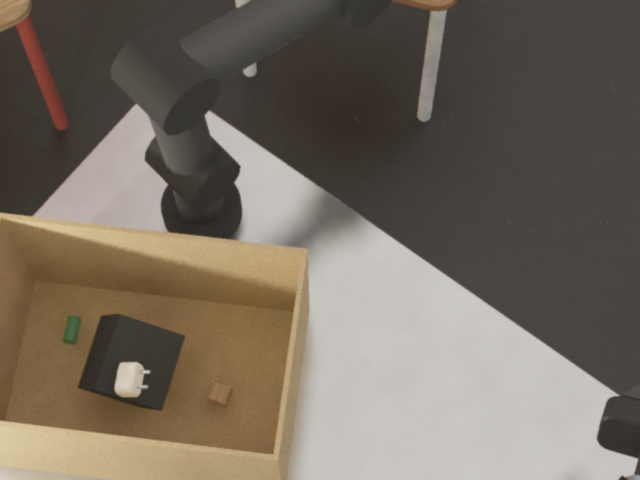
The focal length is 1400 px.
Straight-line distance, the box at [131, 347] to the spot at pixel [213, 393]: 0.14 m.
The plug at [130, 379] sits 1.69 m from the camera.
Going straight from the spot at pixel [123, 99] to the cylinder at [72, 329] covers 1.16 m.
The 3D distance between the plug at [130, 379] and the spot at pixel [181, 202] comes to 0.27 m.
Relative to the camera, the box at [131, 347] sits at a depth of 1.73 m.
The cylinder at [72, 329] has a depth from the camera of 1.85 m.
